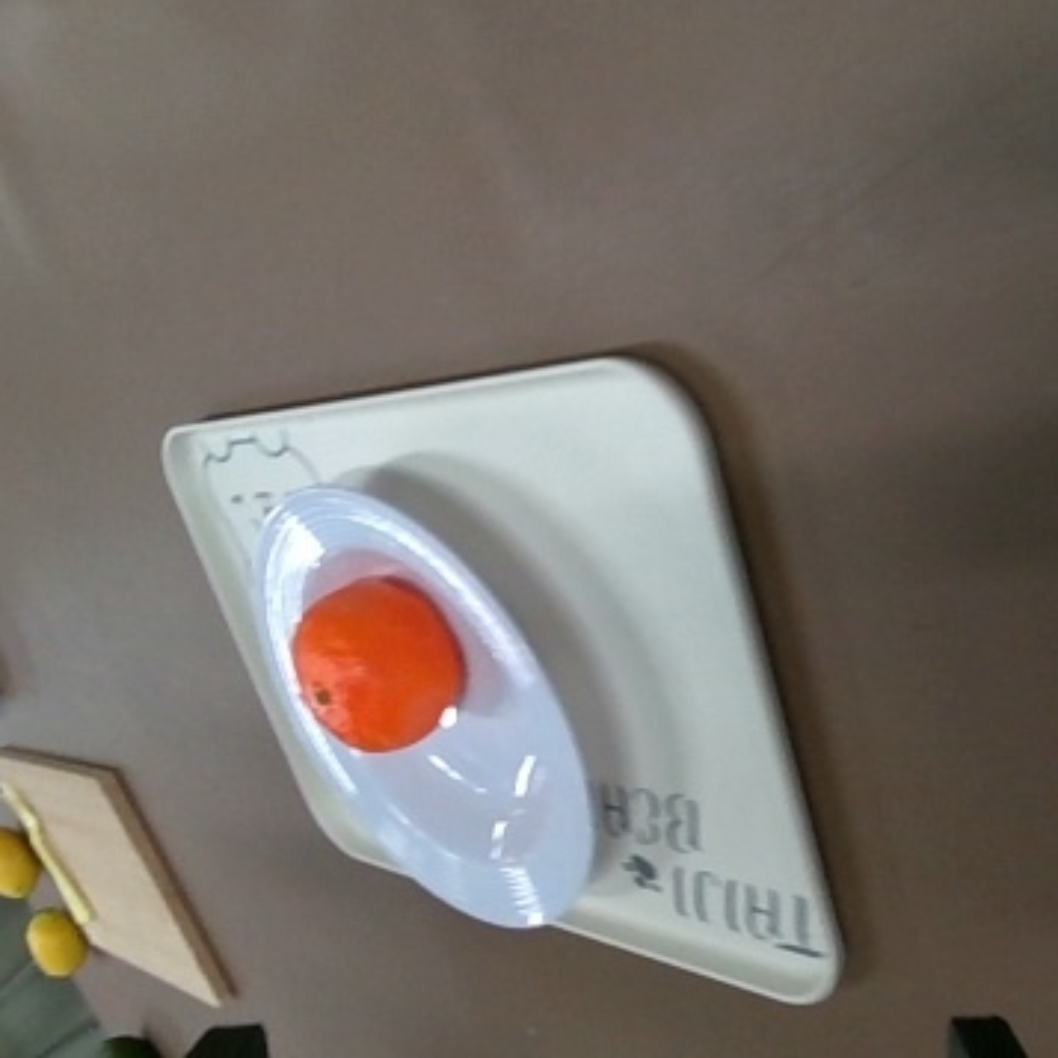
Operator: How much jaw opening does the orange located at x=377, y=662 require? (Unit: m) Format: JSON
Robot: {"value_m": 0.070}
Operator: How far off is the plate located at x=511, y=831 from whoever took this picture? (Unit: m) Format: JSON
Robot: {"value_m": 0.551}
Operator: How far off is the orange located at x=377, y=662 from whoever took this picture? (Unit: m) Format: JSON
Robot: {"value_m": 0.482}
